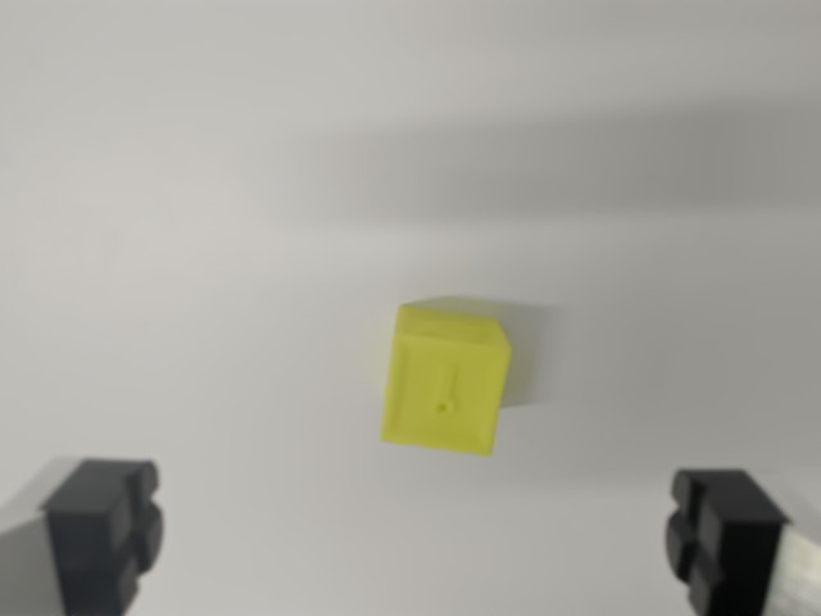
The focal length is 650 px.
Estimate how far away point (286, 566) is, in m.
0.381
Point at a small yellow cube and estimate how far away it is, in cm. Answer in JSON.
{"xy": [452, 358], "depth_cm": 29.6}
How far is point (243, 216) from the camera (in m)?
0.328
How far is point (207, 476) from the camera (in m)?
0.366
